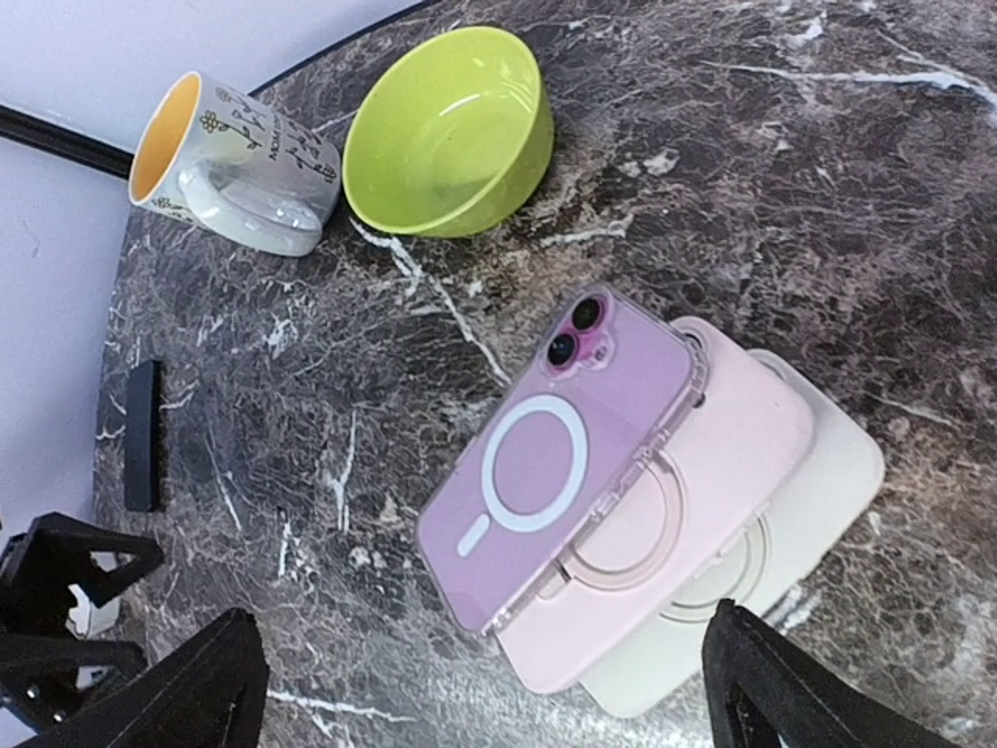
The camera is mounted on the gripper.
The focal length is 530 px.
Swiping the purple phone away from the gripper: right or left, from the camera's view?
right
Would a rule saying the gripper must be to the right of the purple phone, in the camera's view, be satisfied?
no
